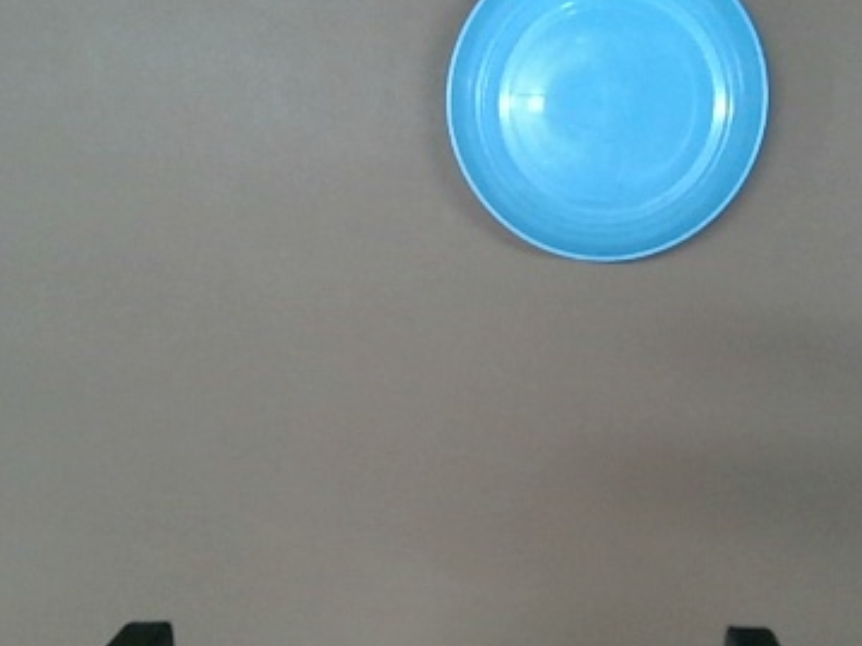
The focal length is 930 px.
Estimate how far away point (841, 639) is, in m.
0.65
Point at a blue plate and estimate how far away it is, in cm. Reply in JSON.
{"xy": [608, 66], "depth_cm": 59.7}
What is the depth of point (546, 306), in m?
0.63
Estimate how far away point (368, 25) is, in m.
0.60
